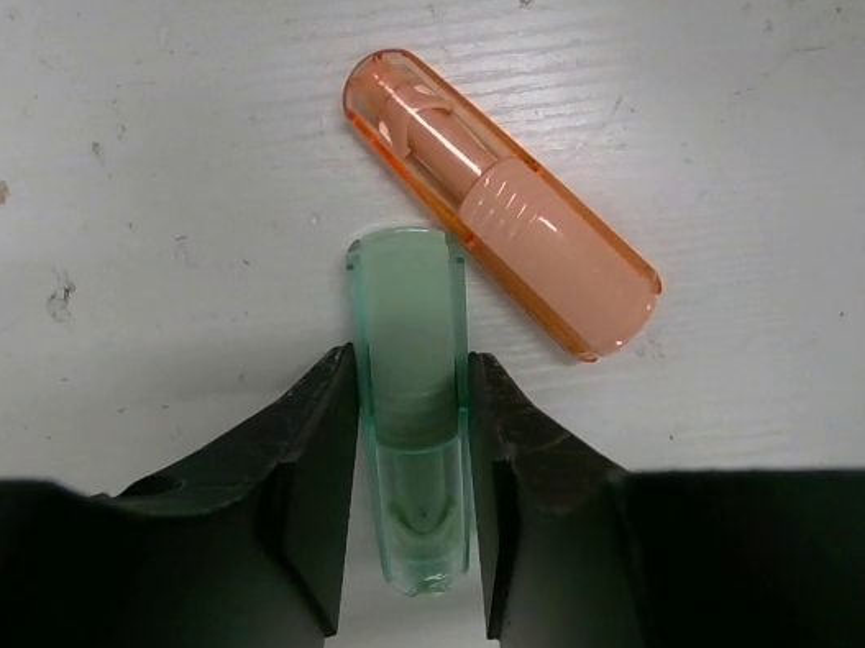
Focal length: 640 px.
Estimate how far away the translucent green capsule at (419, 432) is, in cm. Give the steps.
True span ≈ 8.4 cm
Opposite edges: (401, 228), (434, 593)
Span in the image = √((434 - 401)² + (593 - 228)²) = 366 px
Distance from the camera = focal length × true span / span in the image = 640 × 8.4 / 366 = 14.7 cm
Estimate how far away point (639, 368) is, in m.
0.15
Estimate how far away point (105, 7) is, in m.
0.14
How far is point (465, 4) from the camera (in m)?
0.15
